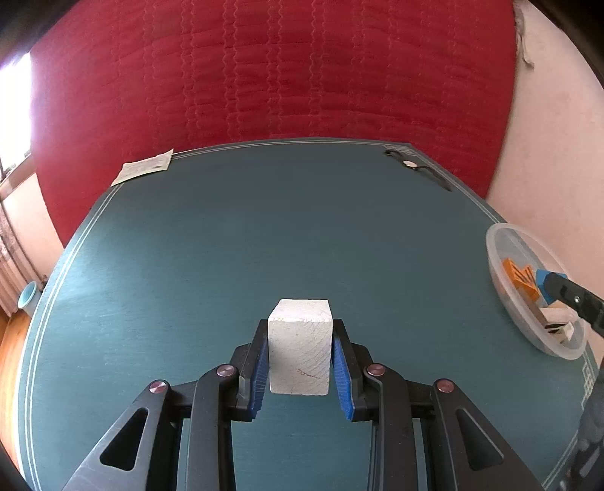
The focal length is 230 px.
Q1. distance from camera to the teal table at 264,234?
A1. 25.1 centimetres.

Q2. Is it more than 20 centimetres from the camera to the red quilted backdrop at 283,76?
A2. Yes.

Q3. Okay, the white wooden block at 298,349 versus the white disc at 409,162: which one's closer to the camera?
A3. The white wooden block.

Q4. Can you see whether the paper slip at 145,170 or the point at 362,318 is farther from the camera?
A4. The paper slip at 145,170.

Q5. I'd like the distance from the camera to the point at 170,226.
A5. 25.8 centimetres.

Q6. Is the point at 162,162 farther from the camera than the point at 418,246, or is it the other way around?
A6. The point at 162,162.

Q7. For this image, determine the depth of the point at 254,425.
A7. 12.2 centimetres.

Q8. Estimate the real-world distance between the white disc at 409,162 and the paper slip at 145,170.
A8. 56.4 centimetres.

